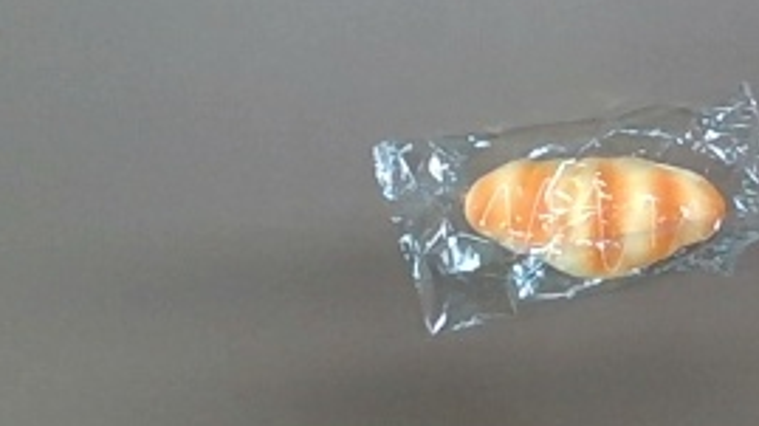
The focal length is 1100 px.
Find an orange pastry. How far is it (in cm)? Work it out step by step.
Pixel: (602, 218)
Edges: (469, 218), (720, 218)
Apparent size = 720 - 469 = 251 px
Actual size ~ 12.8 cm
Distance from the camera = focal length * actual size / apparent size = 1100 * 12.8 / 251 = 56.1 cm
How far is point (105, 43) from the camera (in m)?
0.555
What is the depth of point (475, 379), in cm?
58.5
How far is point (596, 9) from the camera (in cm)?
55.9
